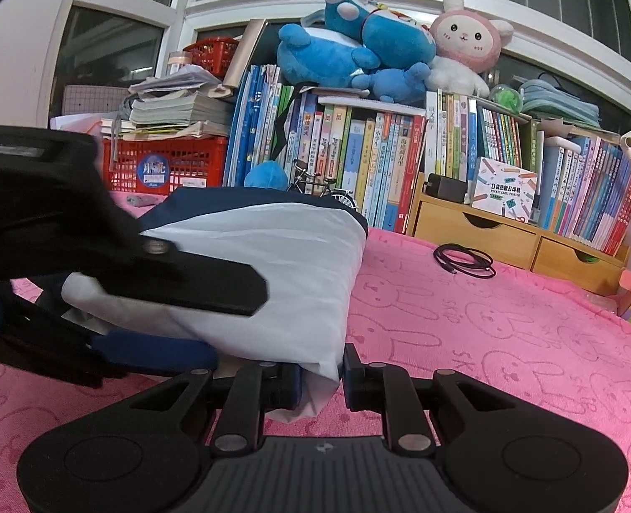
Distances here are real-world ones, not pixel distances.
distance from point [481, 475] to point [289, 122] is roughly 591 mm
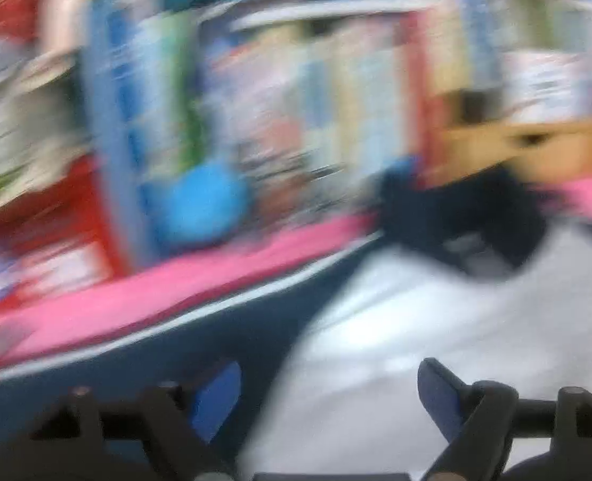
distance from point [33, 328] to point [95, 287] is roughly 82 mm
